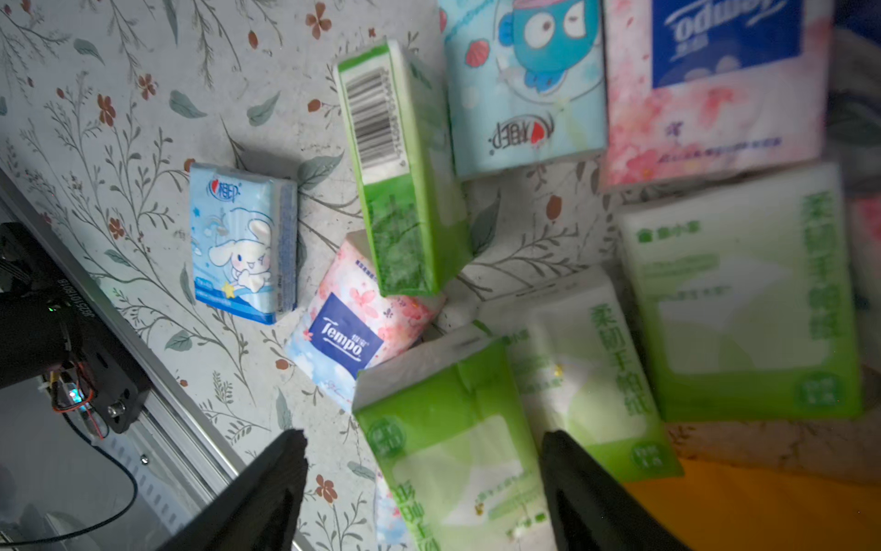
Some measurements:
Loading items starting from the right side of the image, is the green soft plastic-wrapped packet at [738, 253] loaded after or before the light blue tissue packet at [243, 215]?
before

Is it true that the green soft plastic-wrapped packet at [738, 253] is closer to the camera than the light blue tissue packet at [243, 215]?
yes

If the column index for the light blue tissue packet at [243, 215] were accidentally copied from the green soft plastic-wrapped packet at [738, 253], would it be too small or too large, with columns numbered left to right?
too large

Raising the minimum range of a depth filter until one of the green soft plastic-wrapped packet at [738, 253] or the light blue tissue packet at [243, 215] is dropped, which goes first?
the green soft plastic-wrapped packet

